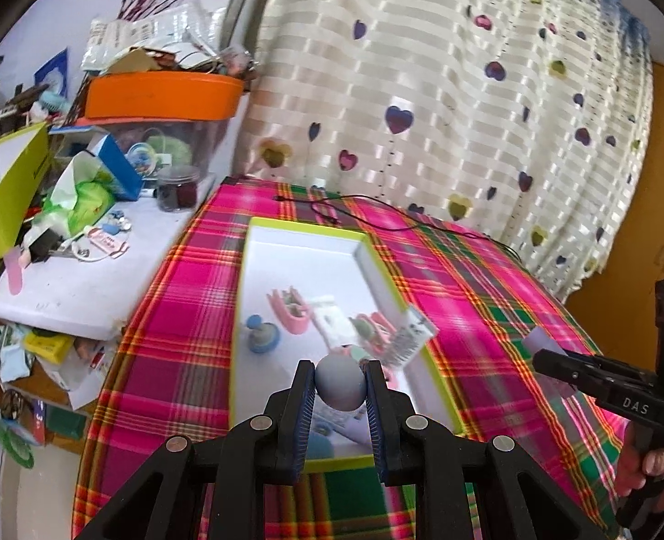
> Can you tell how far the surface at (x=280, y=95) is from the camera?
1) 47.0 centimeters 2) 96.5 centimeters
1) 47.0 centimeters
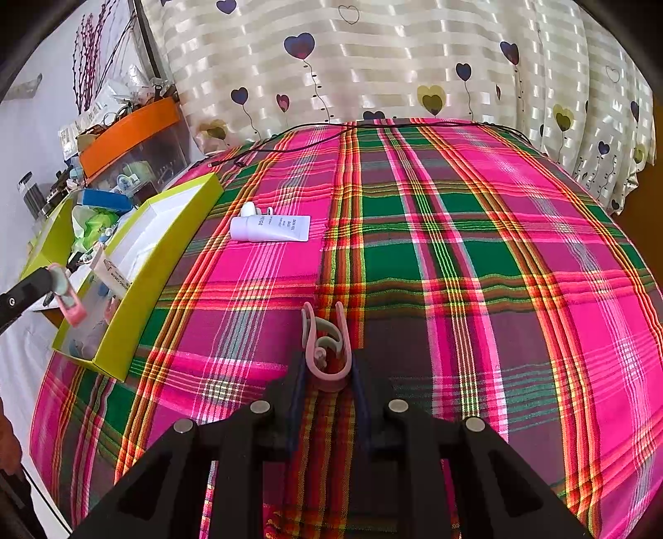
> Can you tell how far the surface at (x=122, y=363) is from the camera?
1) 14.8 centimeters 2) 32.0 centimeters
1) 14.8 centimeters
